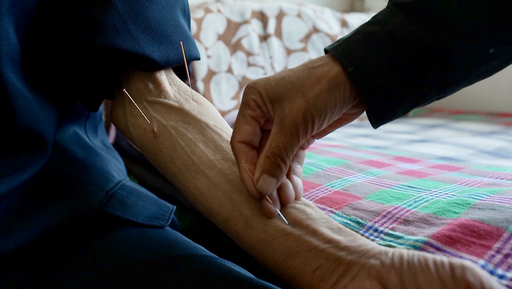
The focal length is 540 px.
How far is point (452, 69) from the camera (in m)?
0.40
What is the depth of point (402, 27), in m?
0.40
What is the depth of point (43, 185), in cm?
48.0
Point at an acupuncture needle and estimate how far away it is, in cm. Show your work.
Position in the image: (267, 196)
Edge pixels: (242, 162), (288, 225)
Apparent size = √((288 - 242)² + (225 - 162)²) = 78 px
Real size ≈ 6.5 cm
Distance from the camera = focal length · real size / apparent size = 540 · 6.5 / 78 = 45.0 cm
